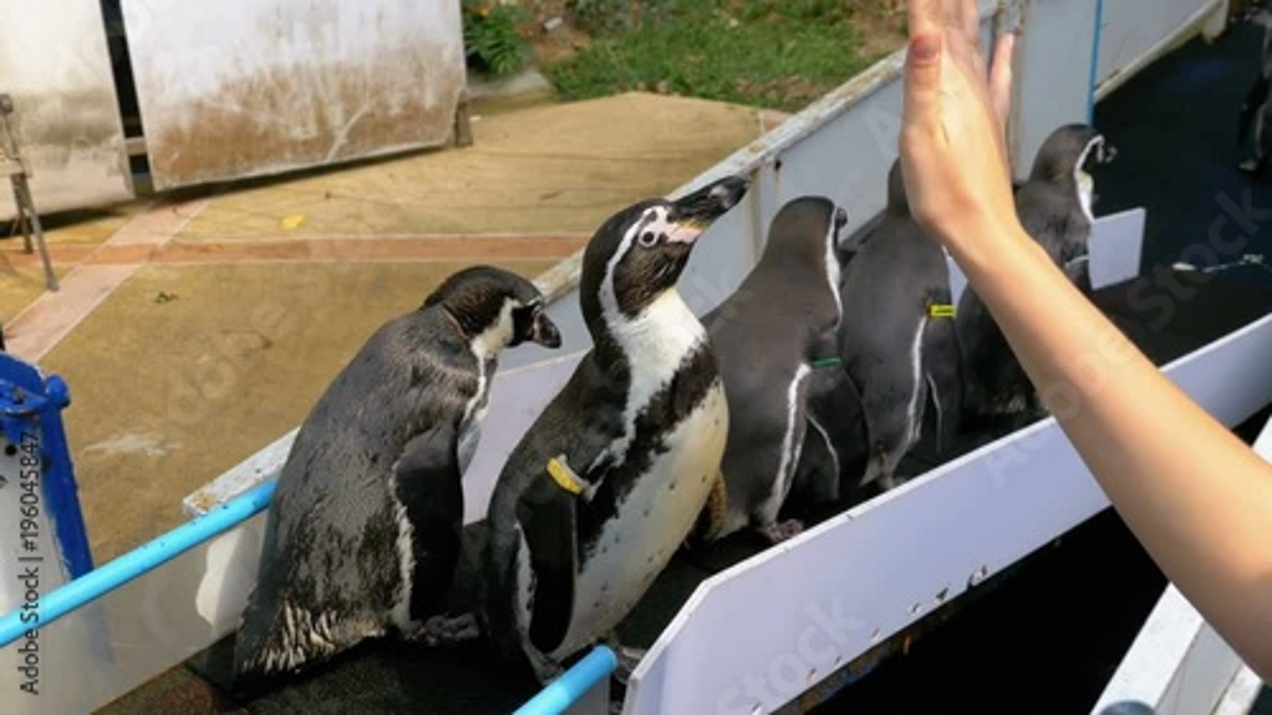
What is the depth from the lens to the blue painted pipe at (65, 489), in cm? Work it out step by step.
Edge pixels: (48, 375), (76, 578)
Real size parallel to the image plane ≈ 31.6 cm
Size in pixels = √((76 - 48)² + (578 - 375)²) = 205 px
Focal length ≈ 1360 px
Depth = focal length · real size / size in pixels = 1360 · 31.6 / 205 = 209.6 cm
